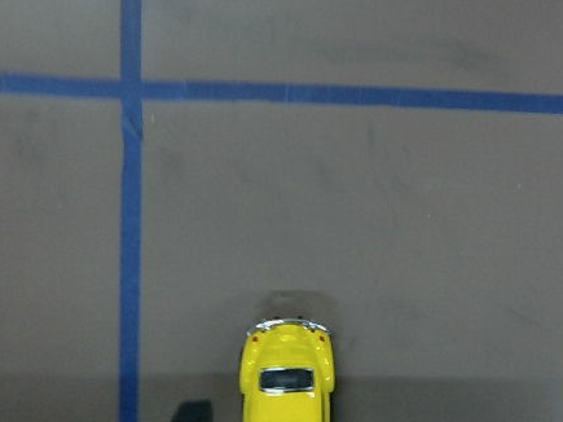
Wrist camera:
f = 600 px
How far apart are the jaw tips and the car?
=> 12.7 centimetres
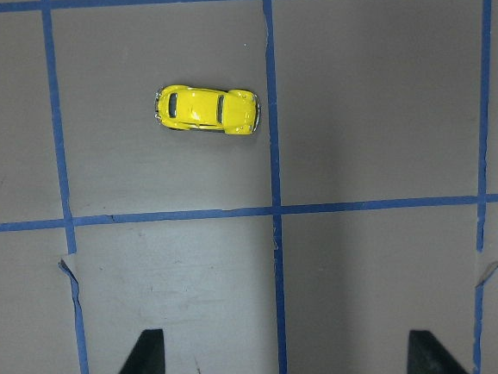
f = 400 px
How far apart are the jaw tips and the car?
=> 31.2 centimetres
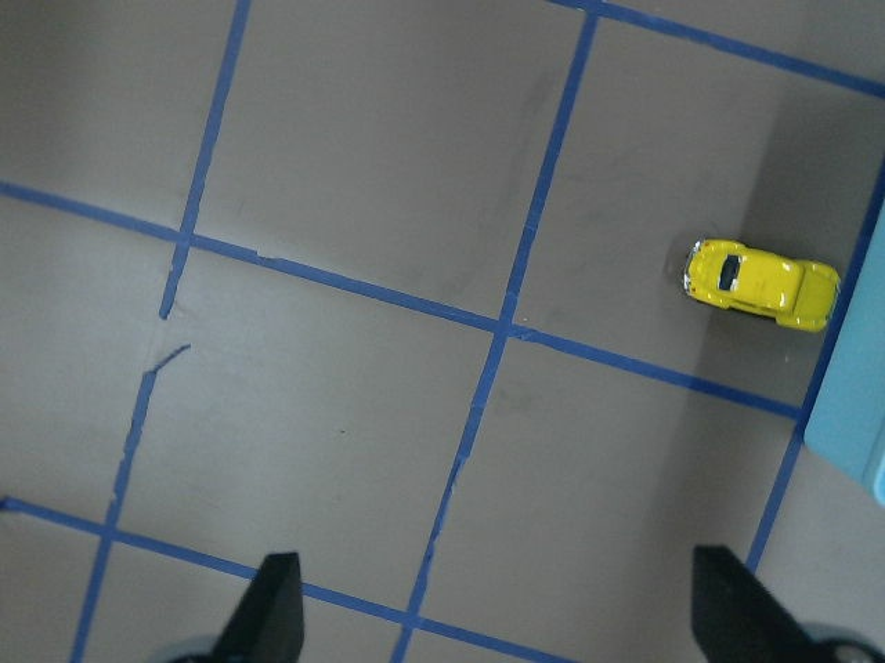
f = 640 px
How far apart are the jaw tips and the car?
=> 35.8 centimetres
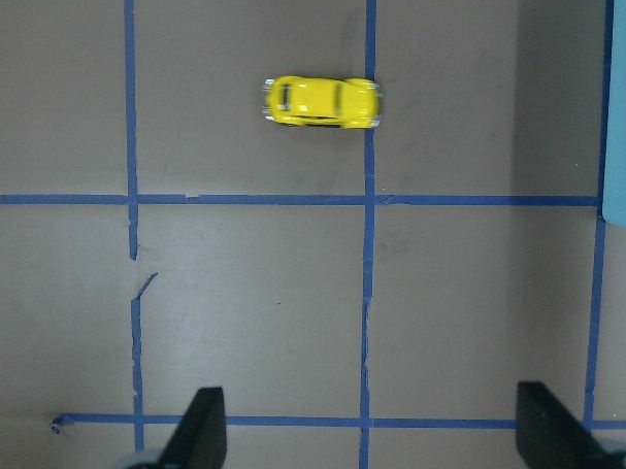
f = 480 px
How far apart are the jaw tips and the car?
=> 35.0 centimetres
